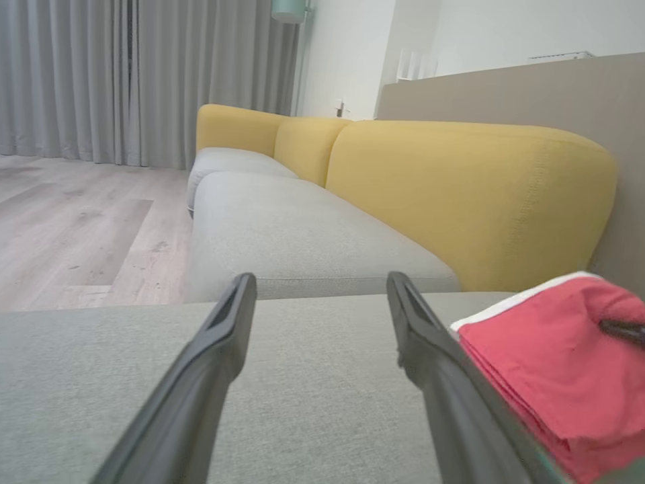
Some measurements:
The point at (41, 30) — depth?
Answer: Close to 2.637 m.
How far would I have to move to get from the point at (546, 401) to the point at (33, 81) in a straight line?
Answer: Approximately 3.925 m.
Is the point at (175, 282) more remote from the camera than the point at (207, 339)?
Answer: Yep
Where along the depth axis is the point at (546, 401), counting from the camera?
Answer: I'd say 0.238 m.
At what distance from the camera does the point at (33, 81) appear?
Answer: Close to 2.723 m.
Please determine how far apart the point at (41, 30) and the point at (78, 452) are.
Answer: That's roughly 3.790 m.
